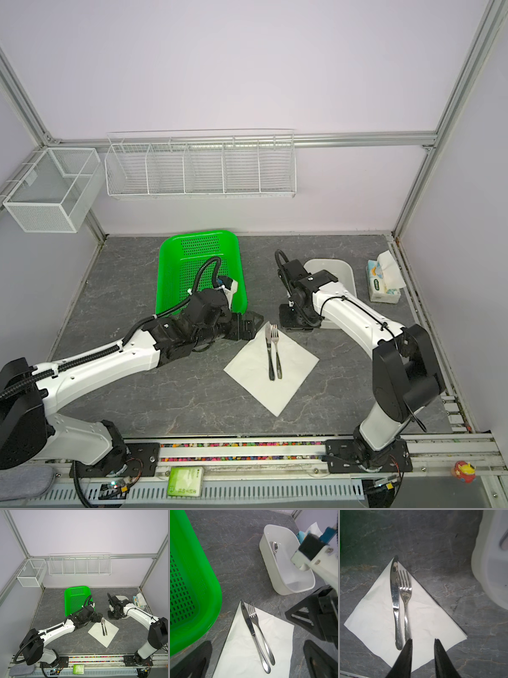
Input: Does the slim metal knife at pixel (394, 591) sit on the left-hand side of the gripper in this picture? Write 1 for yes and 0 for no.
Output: 1
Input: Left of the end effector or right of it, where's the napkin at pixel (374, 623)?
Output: Left
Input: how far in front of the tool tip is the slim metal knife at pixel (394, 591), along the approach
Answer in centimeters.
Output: 10 cm
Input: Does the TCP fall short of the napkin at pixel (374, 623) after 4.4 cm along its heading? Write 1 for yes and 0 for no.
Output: 1
